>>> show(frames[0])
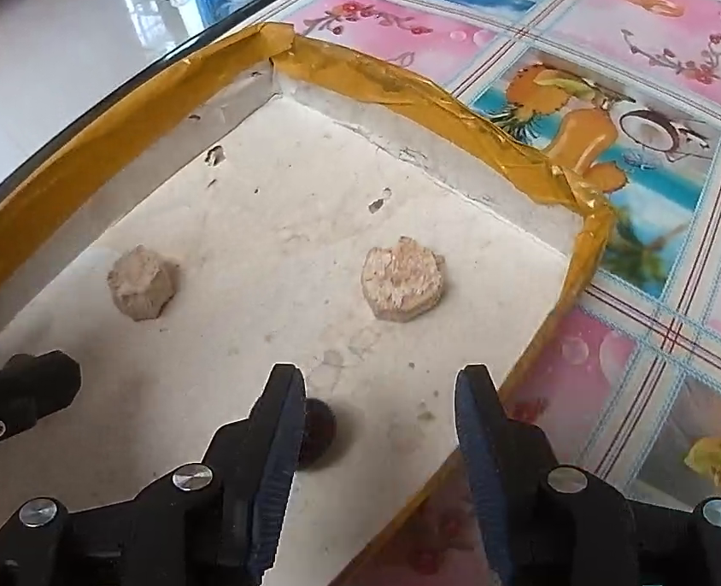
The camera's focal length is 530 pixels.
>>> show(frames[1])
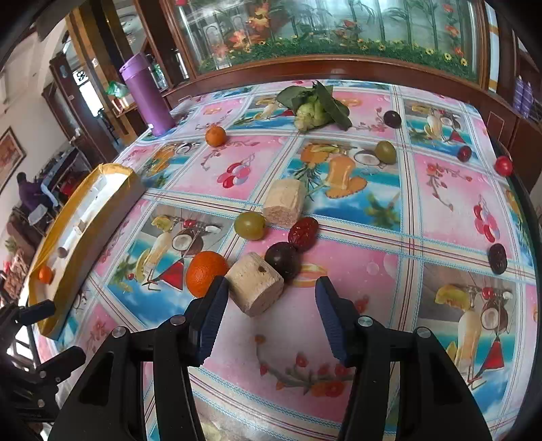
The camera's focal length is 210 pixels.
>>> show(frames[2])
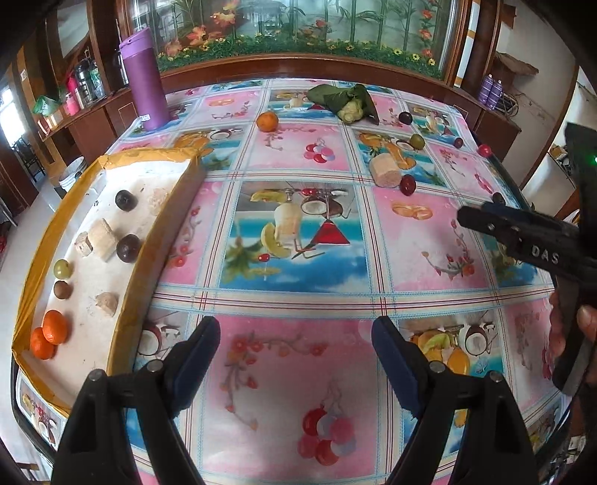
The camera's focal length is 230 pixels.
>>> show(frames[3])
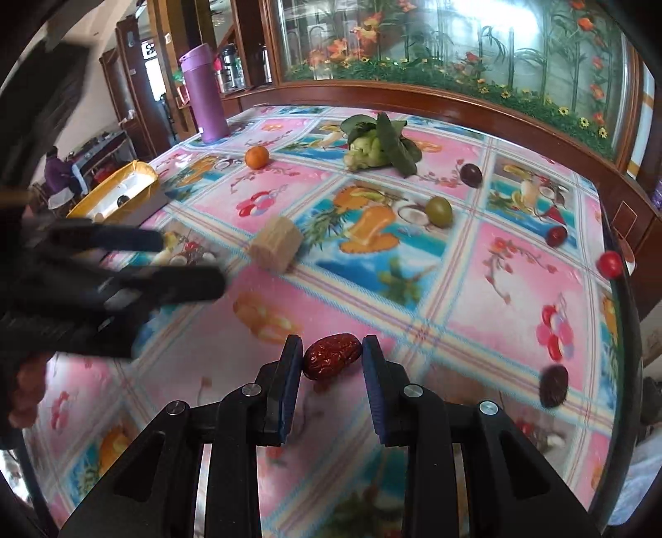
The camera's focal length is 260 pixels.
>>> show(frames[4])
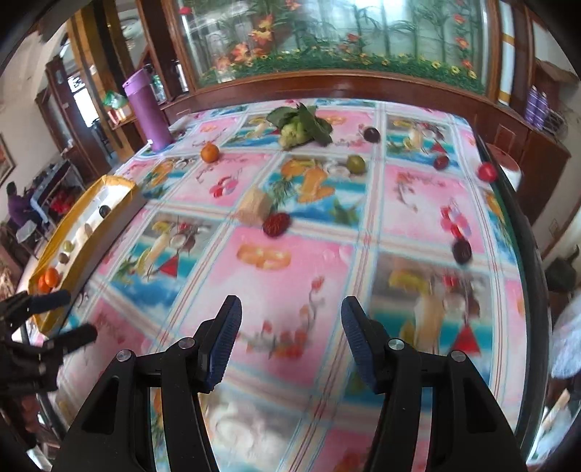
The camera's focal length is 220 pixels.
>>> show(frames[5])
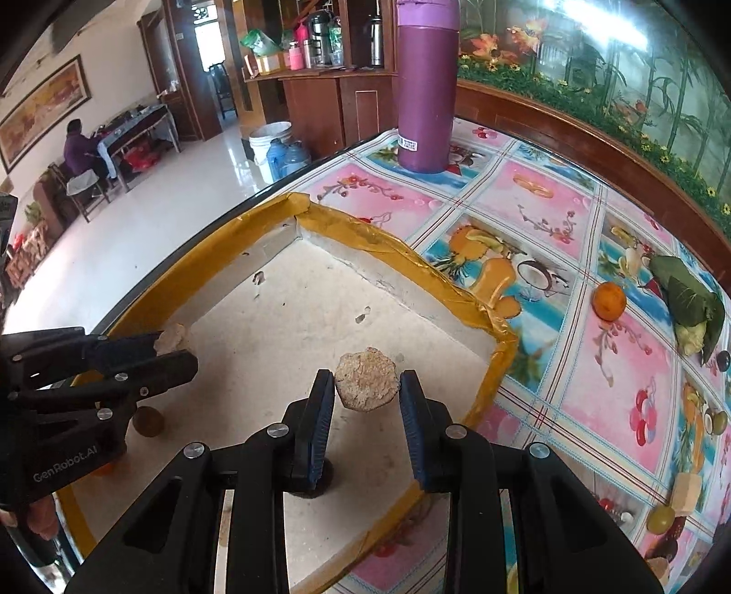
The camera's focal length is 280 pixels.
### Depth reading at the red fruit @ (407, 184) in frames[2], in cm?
Maybe 22.5 cm.

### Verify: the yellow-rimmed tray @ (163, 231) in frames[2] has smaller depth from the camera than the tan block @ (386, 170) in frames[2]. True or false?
True

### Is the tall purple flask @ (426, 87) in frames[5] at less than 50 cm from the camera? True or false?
True

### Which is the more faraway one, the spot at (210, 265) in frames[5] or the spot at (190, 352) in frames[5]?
The spot at (210, 265) in frames[5], by depth.

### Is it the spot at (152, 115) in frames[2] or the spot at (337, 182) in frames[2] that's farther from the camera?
The spot at (152, 115) in frames[2], I'd say.

